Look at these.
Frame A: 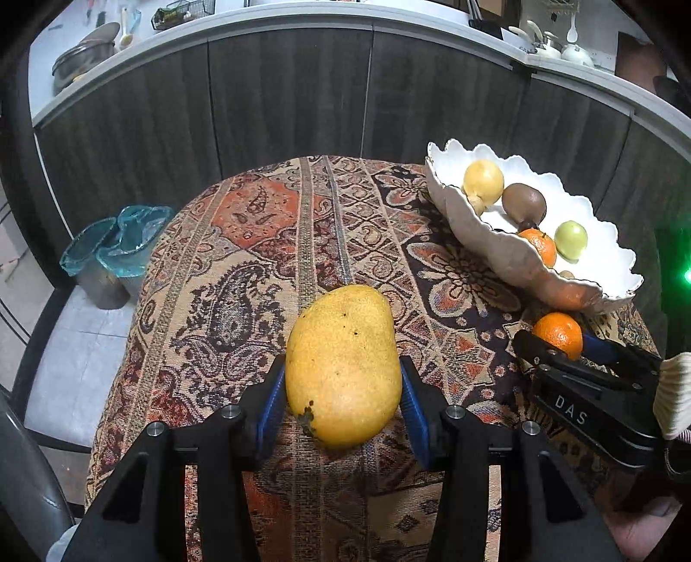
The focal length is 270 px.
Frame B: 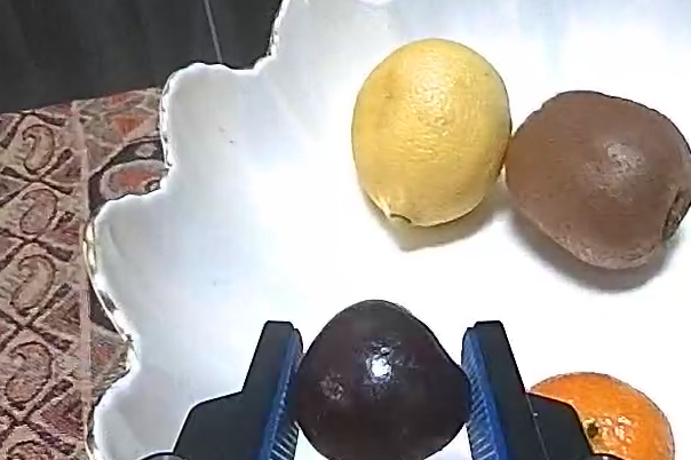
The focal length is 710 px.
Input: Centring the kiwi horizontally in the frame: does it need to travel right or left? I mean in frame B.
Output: left
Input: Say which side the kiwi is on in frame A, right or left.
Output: right
